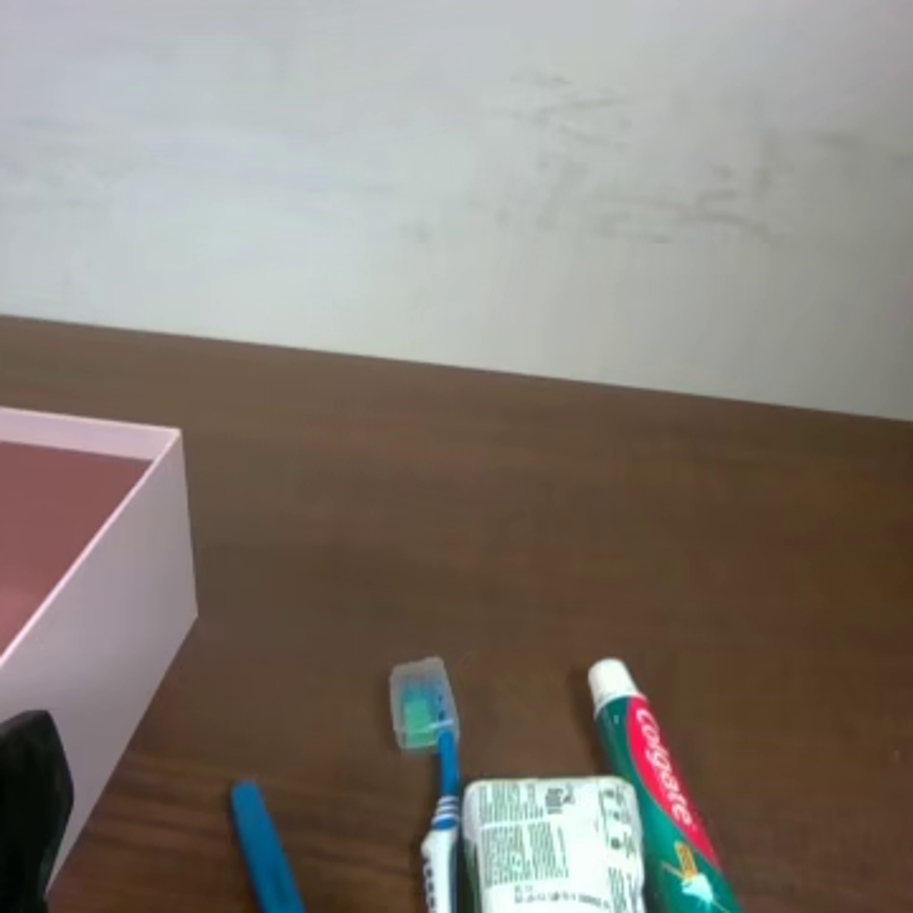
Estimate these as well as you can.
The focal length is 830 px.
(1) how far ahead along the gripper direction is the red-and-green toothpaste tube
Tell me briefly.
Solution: About 11.4 cm, forward only.
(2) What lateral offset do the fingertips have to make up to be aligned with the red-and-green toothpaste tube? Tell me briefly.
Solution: Something like 6.7 cm right.
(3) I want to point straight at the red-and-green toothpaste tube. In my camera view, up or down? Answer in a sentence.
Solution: That's a move down.
